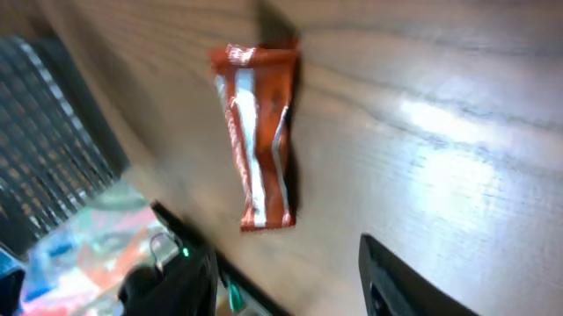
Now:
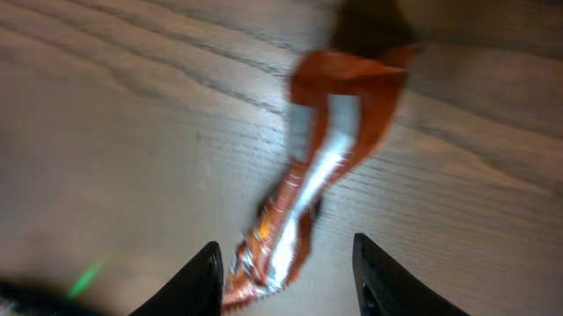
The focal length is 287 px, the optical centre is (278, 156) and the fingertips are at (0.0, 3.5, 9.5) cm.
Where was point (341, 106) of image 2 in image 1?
[241, 74]
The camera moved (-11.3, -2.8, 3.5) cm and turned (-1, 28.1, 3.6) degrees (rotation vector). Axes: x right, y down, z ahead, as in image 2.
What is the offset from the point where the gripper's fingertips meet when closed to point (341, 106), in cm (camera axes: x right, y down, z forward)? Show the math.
Match in image 1: (241, 74)
Lens distortion: small
Without the rotation = (241, 74) rotated by (1, -28.1, -3.6) degrees = (66, 58)
Shift in x = 66 - 341 = -275 px
Pixels from centre = 66 - 278 = -212 px
Depth = (focal length * move right - pixels from centre * move ahead) / shift = (287 * (-11.3) - (-212) * 3.5) / (-275) = (-3243.1 - (-742)) / (-275) = -2501.1 / (-275) = 9.1 cm
Right of the camera = (x - centre x) * depth / focal length = (341 - 278) * 9.1 / 287 = 2.0 cm
Down from the camera = (y - centre y) * depth / focal length = (106 - 156) * 9.1 / 287 = -1.6 cm
From the fingertips = (right, down, depth) - fingertips = (2.0, -1.6, 9.1) - (0.0, 3.5, 9.5) = (2.0, -5.1, -0.4) cm
Between the fingers? no
